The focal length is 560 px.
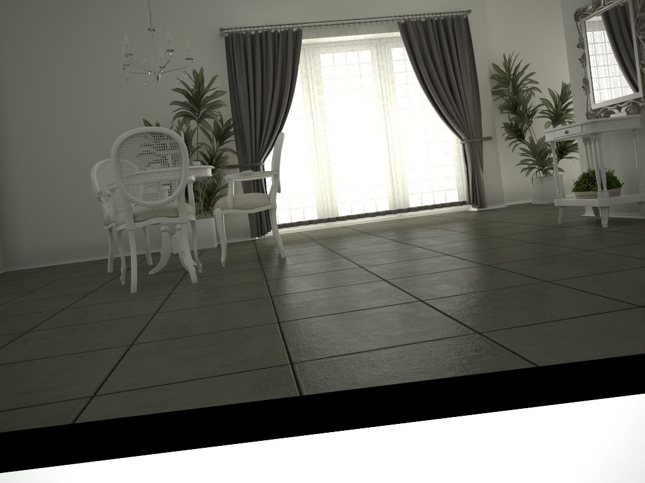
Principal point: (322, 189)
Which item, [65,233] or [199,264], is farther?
[65,233]

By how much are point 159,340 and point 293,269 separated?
1.68 meters

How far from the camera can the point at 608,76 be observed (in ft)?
14.9

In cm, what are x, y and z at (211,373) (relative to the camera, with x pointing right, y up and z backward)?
(-34, -57, -171)

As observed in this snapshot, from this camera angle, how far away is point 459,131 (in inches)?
283

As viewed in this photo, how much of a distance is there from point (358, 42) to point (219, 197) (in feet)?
8.95

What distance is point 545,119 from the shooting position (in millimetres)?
8023

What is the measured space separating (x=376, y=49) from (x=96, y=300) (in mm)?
5024

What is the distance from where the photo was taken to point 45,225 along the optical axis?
6.73m

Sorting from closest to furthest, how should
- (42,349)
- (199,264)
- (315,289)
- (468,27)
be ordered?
(42,349) < (315,289) < (199,264) < (468,27)

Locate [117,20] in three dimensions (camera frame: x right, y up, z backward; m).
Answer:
(-2.54, 2.09, -6.90)

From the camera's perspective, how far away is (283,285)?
10.5 feet

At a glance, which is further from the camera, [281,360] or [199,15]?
[199,15]

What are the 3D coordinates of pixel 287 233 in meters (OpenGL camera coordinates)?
(-0.46, -0.59, -7.40)

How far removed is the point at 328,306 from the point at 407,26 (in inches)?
217

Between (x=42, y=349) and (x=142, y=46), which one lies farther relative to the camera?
(x=142, y=46)

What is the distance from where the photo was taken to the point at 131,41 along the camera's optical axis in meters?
6.92

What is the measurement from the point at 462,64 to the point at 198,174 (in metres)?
4.29

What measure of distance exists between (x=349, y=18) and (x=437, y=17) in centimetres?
114

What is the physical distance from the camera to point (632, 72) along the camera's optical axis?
4.27 meters

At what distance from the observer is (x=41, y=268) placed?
21.0 ft

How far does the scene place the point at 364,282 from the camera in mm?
3009

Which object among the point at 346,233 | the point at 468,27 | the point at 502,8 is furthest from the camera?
the point at 502,8
